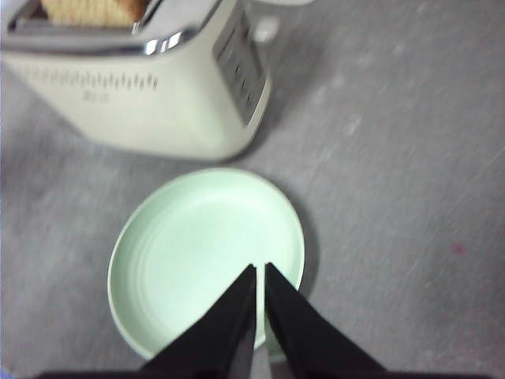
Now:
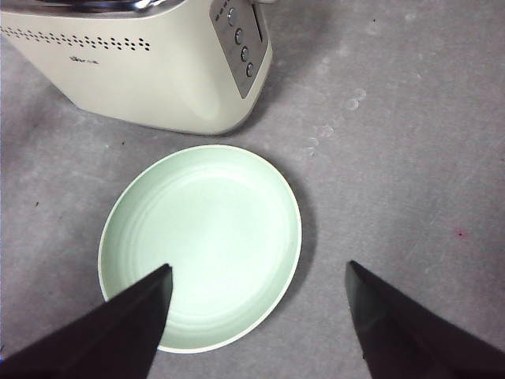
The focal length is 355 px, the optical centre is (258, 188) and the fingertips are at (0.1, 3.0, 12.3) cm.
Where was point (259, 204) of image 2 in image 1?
[262, 225]
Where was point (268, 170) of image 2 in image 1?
[270, 193]
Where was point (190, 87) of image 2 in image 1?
[195, 118]
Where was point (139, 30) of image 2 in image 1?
[147, 71]
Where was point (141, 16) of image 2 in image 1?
[150, 59]
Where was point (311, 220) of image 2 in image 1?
[314, 239]
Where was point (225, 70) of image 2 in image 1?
[227, 103]
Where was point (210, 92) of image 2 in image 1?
[213, 123]
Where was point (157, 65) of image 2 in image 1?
[164, 100]
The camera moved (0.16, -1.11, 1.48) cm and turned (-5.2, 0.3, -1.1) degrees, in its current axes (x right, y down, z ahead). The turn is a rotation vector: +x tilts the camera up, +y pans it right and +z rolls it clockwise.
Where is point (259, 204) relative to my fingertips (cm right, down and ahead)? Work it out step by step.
In image 1: (262, 225)
Lens distortion: small
With the camera's turn undone = (262, 225) rotated by (5.2, -0.3, 1.1) degrees = (260, 193)
Shift in y = 193 - 204 = -11 px
Pixels from centre = 193 - 188 = 5 px
Depth = (focal length × move down - pixels from centre × move ahead) / shift = (355 × (-1.11) - 5 × 1.48) / (-11) = (-394.05 - 7.4) / (-11) = -401.45 / (-11) = 36.5 cm
Right of the camera = (x - centre x) × depth / focal length = (259 - 258) × 36.5 / 355 = 0.1 cm
Down from the camera = (y - centre y) × depth / focal length = (204 - 188) × 36.5 / 355 = 1.6 cm
From the fingertips = (right, down, depth) - fingertips = (0.1, 1.6, 36.5) - (0.1, 3.0, 12.3) = (0.0, -1.4, 24.2) cm
Would the fingertips close on that exact spot? no
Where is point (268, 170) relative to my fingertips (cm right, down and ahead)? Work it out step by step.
In image 1: (270, 193)
Lens distortion: small
With the camera's turn undone = (270, 193) rotated by (5.2, -0.3, 1.1) degrees = (268, 161)
Shift in y = 161 - 170 = -9 px, too small to triangulate
Estimated depth ≈ 35.2 cm
Right of the camera = (x - centre x) × depth / focal length = (268 - 258) × 35.2 / 355 = 1.0 cm
Down from the camera = (y - centre y) × depth / focal length = (170 - 188) × 35.2 / 355 = -1.8 cm
From the fingertips = (right, down, depth) - fingertips = (1.0, -1.8, 35.2) - (0.1, 3.0, 12.3) = (0.9, -4.8, 22.9) cm
Would the fingertips close on that exact spot? no
